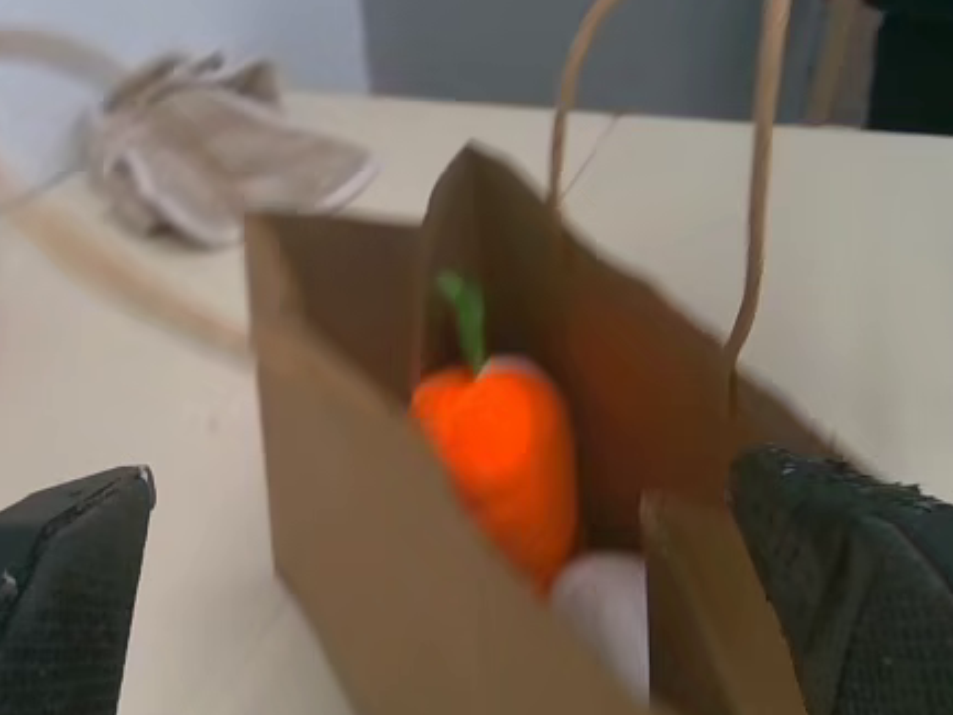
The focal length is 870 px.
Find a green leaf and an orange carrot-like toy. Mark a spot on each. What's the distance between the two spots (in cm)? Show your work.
Green leaf: at (465, 295), depth: about 26.4 cm
Orange carrot-like toy: at (496, 419), depth: about 24.3 cm
Offset in the image plane: about 3.8 cm
Depth offset = 26.4 - 24.3 = 2.1 cm
Total distance = sqrt(offset in the image plane^2 + depth offset^2) = sqrt(3.8^2 + 2.1^2) = 4.3 cm
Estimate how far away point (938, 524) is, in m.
0.073
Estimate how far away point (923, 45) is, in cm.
85.5
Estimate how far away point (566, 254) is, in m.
0.241
